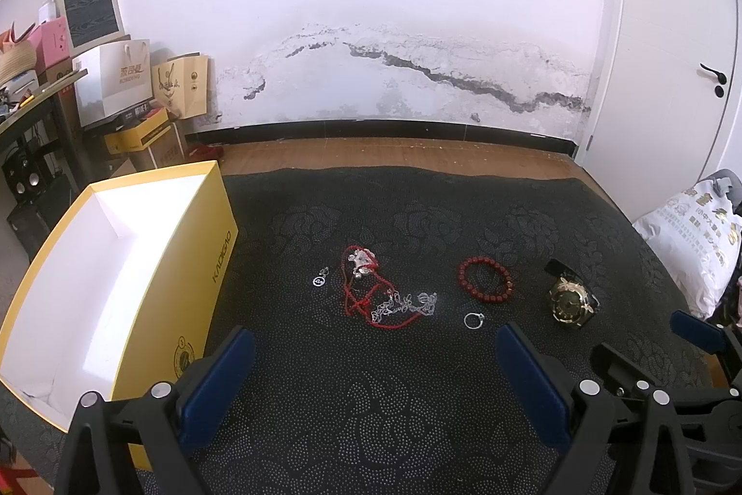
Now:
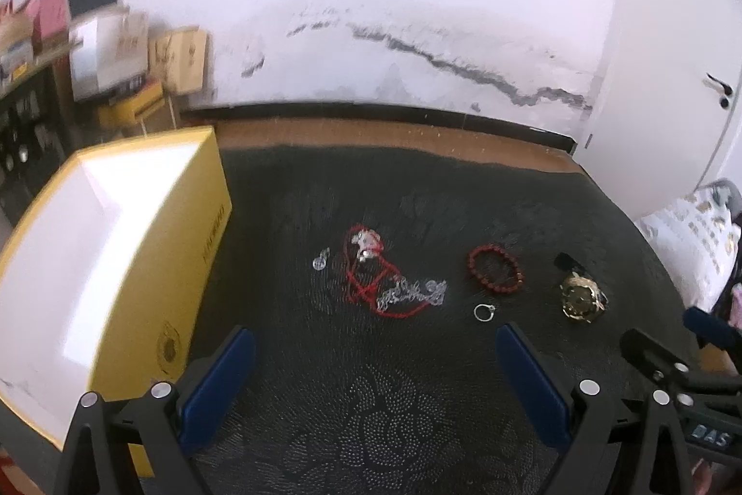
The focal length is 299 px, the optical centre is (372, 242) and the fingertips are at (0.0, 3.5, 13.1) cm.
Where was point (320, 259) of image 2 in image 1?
[320, 277]
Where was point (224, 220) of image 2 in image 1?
[231, 244]
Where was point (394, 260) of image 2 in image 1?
[389, 274]
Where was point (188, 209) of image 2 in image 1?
[197, 235]
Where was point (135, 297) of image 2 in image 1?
[152, 316]
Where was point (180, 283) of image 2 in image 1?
[192, 302]
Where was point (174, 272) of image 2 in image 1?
[186, 292]
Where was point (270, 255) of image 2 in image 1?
[274, 274]
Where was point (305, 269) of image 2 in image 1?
[306, 286]
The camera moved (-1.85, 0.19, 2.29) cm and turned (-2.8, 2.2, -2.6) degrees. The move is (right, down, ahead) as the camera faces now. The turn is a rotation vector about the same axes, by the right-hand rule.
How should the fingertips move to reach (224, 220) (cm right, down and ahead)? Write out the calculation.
In image 1: (231, 244)
Lens distortion: small
With the camera's turn undone = (231, 244) rotated by (2.8, -2.2, 2.6) degrees = (217, 222)
Disparity in x = 217 - 224 = -7 px, too small to triangulate
Depth ~ 30.8 cm
Right of the camera ~ -16.7 cm
Down from the camera ~ -2.5 cm
From the fingertips = (right, down, depth) - fingertips = (-16.7, -2.5, 30.8) - (0.0, 3.5, 13.1) = (-16.7, -6.0, 17.7) cm
Between the fingers? no
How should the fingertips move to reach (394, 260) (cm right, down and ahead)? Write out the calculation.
In image 1: (389, 274)
Lens distortion: small
With the camera's turn undone = (389, 274) rotated by (2.8, -2.2, 2.6) degrees = (376, 260)
Disparity in x = 376 - 394 = -18 px
Pixels from centre = 376 - 372 = 4 px
Depth = (focal length * move right - pixels from centre * move ahead) / disparity = (299 * (-1.85) - 4 * 2.29) / (-18) = (-553.15 - 9.16) / (-18) = -562.31 / (-18) = 31.2 cm
Right of the camera = (x - centre x) * depth / focal length = (394 - 372) * 31.2 / 299 = 2.3 cm
Down from the camera = (y - centre y) * depth / focal length = (260 - 242) * 31.2 / 299 = 1.9 cm
From the fingertips = (right, down, depth) - fingertips = (2.3, 1.9, 31.2) - (0.0, 3.5, 13.1) = (2.3, -1.6, 18.1) cm
Between the fingers? no
